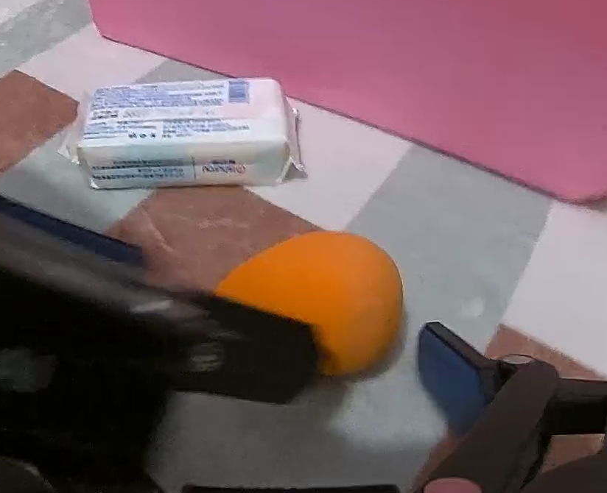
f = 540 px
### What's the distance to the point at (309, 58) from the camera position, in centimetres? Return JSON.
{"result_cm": 21.5}

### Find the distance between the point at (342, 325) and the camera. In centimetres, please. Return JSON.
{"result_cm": 13.2}

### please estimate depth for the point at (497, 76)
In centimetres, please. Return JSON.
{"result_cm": 17.9}

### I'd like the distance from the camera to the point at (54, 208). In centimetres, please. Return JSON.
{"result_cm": 19.2}

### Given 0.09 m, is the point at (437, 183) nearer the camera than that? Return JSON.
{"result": false}

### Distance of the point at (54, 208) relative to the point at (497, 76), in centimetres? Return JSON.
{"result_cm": 16.9}

